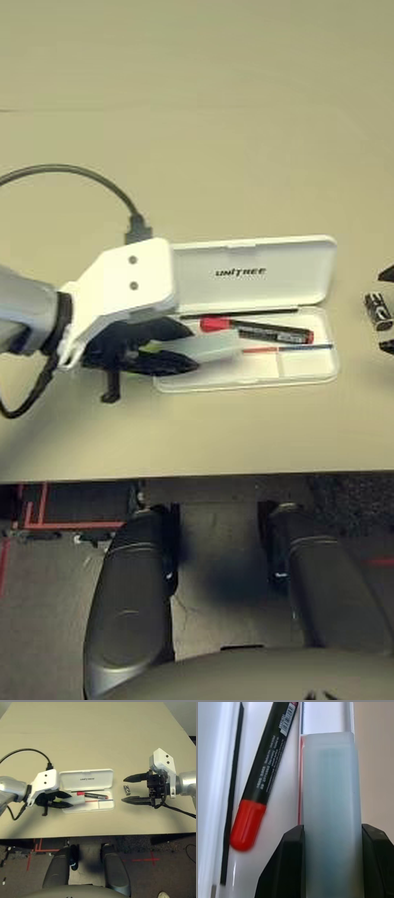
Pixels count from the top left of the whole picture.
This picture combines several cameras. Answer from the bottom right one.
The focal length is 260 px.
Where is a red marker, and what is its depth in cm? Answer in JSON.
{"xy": [264, 778], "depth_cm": 17.4}
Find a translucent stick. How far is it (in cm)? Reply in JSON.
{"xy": [329, 831], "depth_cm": 11.5}
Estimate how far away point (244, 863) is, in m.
0.169
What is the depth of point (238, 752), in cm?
19.1
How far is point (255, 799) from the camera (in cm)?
17.0
